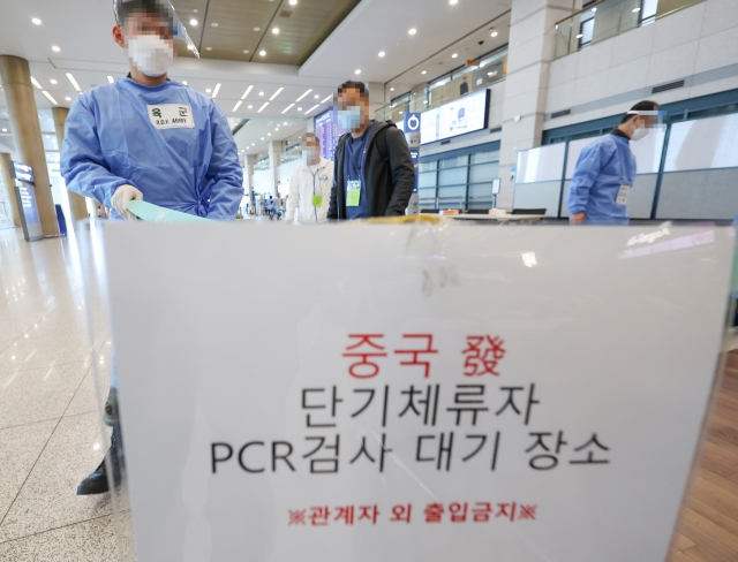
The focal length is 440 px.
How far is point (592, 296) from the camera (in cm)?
90.5
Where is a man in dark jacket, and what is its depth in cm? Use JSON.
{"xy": [368, 162], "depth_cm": 238.9}
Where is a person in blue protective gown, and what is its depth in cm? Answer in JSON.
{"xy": [609, 169], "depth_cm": 274.1}
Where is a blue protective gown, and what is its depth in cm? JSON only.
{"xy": [151, 150], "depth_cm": 143.9}
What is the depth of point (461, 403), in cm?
93.3
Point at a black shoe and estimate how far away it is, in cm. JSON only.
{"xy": [102, 472], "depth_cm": 153.5}
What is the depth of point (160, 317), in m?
0.86
